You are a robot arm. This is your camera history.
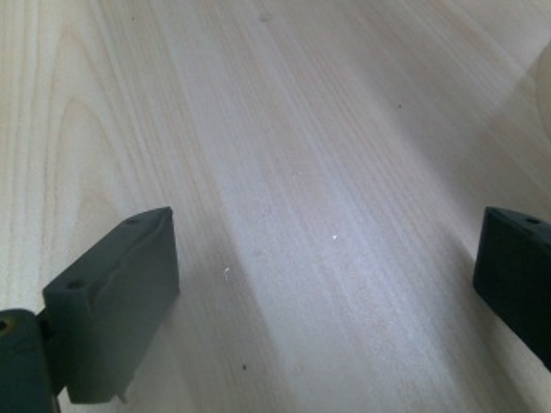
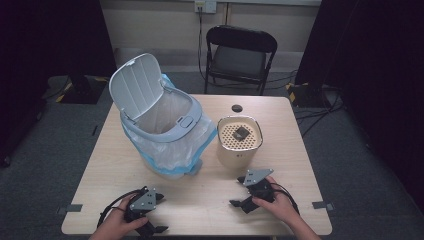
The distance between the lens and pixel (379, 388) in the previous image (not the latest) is 3.5 inches.
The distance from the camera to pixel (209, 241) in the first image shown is 4.3 inches.
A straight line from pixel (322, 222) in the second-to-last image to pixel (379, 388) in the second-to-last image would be 1.8 inches long.
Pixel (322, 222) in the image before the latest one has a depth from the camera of 4.3 inches.
